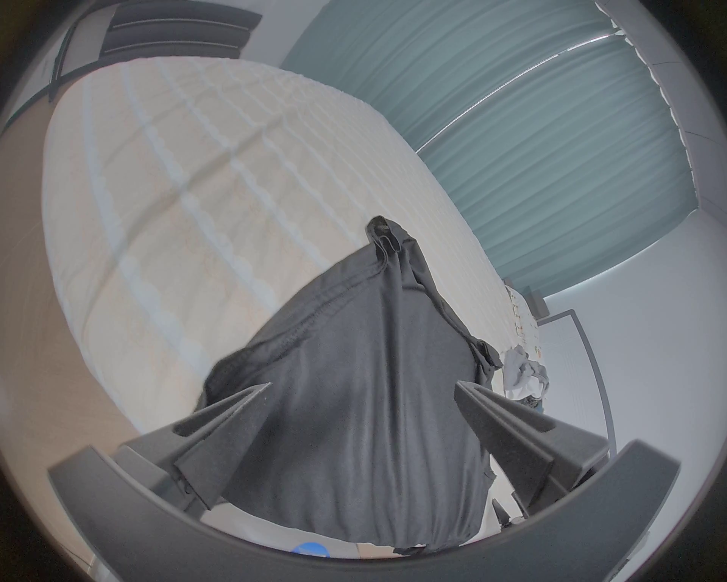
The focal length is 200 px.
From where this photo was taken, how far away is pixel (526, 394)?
18.3 inches
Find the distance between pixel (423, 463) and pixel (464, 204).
65.8 inches
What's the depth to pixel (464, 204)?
54.6 inches
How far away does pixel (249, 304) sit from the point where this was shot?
5.9 inches
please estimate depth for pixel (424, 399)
9.3 inches
